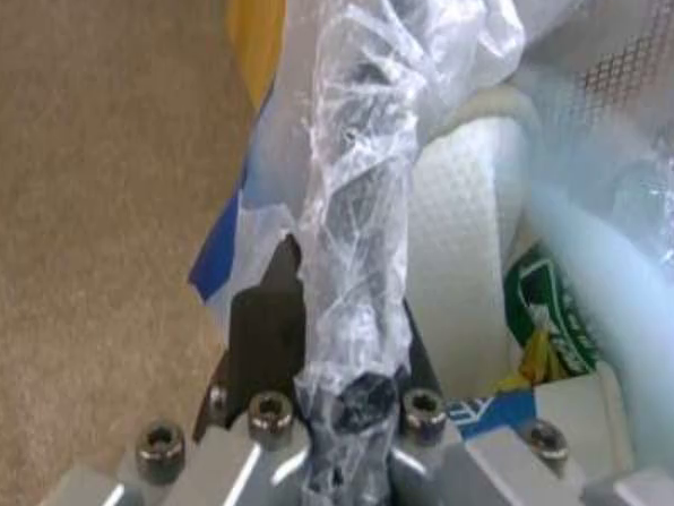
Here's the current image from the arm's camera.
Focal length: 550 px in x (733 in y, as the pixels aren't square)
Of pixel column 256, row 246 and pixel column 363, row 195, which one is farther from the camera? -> pixel column 256, row 246
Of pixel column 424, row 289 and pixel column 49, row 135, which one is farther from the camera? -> pixel column 49, row 135
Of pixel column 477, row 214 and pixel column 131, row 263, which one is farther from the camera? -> pixel column 131, row 263
